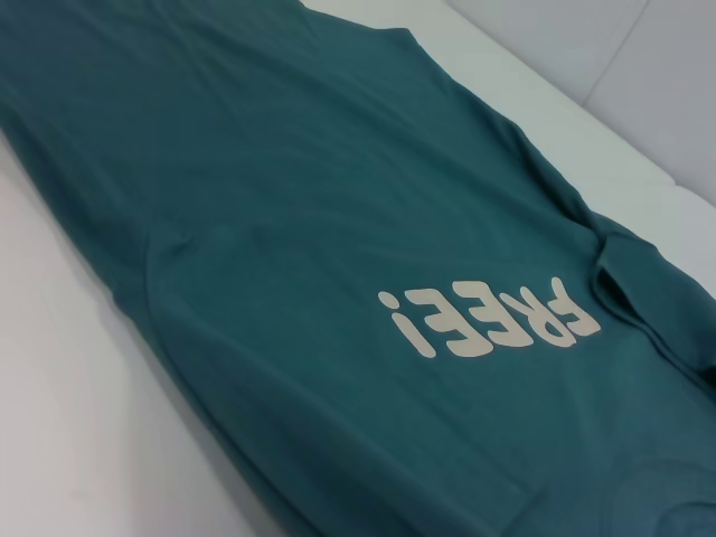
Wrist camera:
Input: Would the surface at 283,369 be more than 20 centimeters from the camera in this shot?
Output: Yes.
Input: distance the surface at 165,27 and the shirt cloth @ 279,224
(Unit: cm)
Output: 25.1 centimeters.
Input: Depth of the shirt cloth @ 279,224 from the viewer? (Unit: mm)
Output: 382 millimeters.
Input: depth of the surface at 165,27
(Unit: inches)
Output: 21.2 inches.
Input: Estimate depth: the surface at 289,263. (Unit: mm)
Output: 356 millimeters.
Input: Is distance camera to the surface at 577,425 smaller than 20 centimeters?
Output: No.
